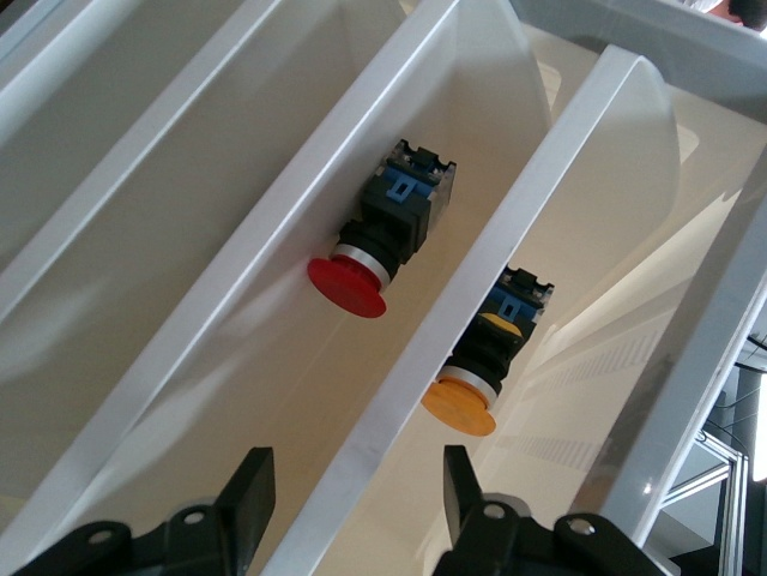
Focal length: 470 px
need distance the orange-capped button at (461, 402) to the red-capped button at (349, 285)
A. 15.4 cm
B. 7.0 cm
B
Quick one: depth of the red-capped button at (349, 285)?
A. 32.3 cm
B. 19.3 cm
B
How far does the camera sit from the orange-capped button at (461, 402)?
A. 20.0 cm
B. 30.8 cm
A
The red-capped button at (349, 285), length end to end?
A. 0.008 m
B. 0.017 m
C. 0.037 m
C
